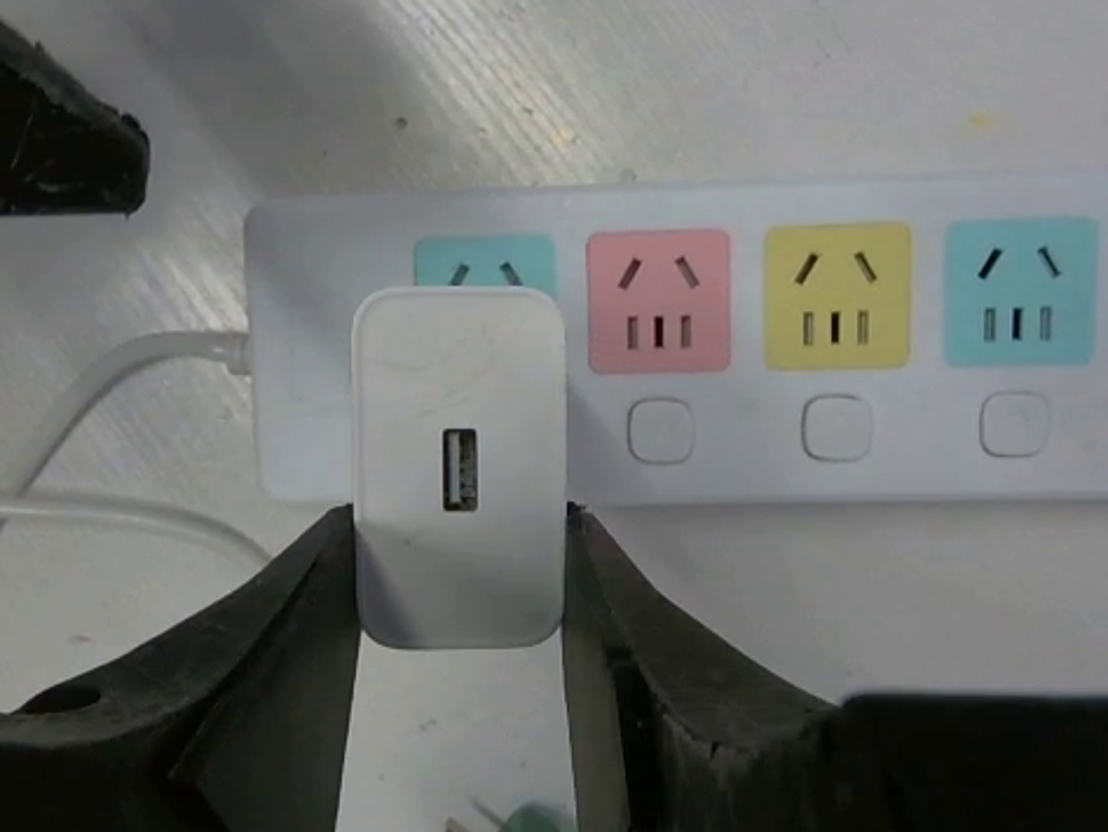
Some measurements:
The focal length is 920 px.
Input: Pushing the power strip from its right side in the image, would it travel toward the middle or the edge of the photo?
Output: The middle
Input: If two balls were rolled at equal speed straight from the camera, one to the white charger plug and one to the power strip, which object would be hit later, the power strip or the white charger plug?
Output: The power strip
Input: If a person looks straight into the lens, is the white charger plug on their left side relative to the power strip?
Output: No
